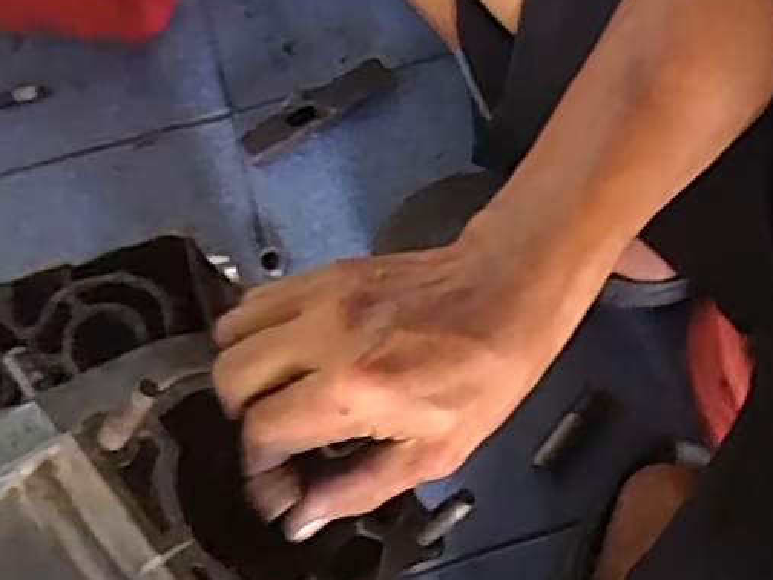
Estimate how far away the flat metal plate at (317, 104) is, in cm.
81.8
